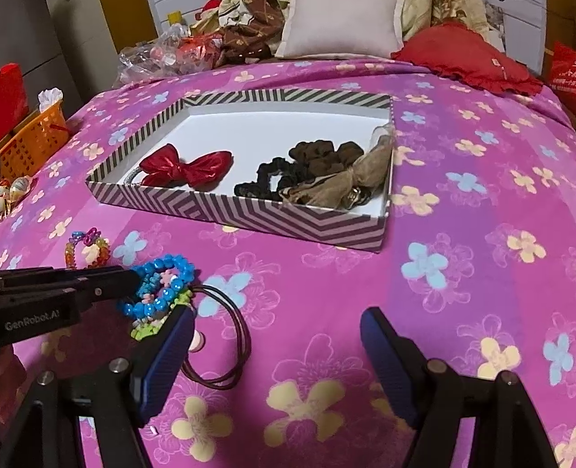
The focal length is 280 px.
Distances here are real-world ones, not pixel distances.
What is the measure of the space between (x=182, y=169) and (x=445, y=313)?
26.9cm

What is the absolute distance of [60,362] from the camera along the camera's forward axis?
15.1cm

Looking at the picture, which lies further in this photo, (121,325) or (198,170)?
(198,170)

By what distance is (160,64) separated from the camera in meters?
0.823

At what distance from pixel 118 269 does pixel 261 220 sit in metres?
0.113

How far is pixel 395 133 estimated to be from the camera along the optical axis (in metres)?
0.306

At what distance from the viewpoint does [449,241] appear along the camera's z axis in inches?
7.49

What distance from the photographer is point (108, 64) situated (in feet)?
3.810

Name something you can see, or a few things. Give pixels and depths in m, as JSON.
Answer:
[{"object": "red cushion", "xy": [467, 56], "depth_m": 0.439}]

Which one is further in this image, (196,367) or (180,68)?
(180,68)

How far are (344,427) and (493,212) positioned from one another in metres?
0.220

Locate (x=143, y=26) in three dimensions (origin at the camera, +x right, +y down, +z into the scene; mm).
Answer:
(-710, -1060, 948)

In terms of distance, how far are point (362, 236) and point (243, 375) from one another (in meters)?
0.118

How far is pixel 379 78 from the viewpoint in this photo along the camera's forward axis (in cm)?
45.8

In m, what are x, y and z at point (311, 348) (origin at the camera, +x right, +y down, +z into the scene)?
(0.014, 0.068, 0.152)

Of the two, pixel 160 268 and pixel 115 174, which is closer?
pixel 160 268

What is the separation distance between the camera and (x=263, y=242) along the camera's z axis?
214 millimetres

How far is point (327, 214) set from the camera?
0.177 m
